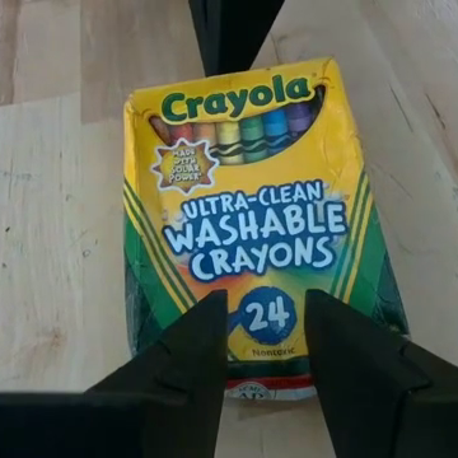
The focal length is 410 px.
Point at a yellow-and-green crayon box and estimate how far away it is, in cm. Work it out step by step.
Pixel: (255, 223)
Opposite edges: (223, 75), (280, 398)
Size in the image = √((280 - 223)² + (398 - 75)²) = 328 px
True size ≈ 10.3 cm
Depth = focal length · true size / size in the image = 410 · 10.3 / 328 = 12.9 cm
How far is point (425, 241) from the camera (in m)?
0.137
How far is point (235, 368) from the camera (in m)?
0.106
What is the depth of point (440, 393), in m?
0.057
